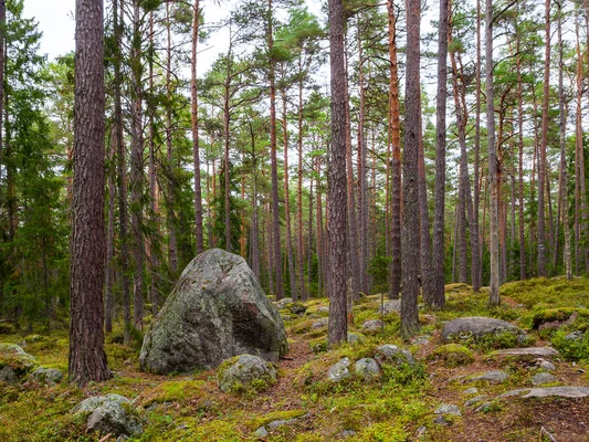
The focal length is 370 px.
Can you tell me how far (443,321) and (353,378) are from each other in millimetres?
5294

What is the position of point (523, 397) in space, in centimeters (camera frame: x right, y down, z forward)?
(254, 196, 416)

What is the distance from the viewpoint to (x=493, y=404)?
410 cm

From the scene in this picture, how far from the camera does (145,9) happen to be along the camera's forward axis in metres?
8.81

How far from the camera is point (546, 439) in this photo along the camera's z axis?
329 centimetres

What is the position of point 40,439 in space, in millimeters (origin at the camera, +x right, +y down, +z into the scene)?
(-2875, 2469, 4030)

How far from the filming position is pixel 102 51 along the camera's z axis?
254 inches

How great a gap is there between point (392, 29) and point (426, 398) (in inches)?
488

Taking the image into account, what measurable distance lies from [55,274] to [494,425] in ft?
59.8

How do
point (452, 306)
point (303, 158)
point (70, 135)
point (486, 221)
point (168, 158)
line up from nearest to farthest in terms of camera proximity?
point (452, 306)
point (168, 158)
point (70, 135)
point (303, 158)
point (486, 221)

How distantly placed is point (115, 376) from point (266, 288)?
32.1m

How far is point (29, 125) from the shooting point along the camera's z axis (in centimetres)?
1340

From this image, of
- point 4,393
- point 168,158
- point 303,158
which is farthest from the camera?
point 303,158

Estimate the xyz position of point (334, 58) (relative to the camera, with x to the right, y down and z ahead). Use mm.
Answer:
(832, -3426, 7706)

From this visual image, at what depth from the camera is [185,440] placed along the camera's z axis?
4119 millimetres

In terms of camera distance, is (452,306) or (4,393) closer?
(4,393)

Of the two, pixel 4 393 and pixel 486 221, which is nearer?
pixel 4 393

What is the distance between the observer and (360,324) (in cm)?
1116

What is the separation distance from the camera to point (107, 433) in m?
4.05

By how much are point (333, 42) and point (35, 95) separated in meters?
11.6

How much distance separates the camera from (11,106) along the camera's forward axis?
12987 mm

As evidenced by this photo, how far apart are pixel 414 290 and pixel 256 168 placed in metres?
20.1

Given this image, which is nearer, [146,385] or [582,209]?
[146,385]
